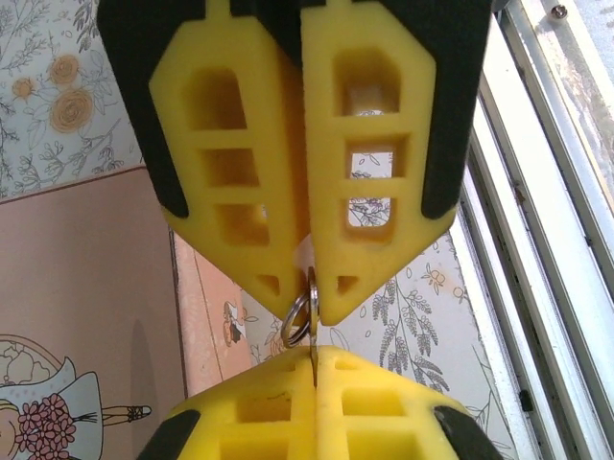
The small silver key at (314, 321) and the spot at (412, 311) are 15.8 centimeters apart.
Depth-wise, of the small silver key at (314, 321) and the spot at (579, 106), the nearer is the small silver key at (314, 321).
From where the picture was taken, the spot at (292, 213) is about 6.9 centimeters away.
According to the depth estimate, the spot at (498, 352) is 21.4 centimeters from the camera.
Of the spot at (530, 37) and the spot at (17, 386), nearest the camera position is the spot at (17, 386).
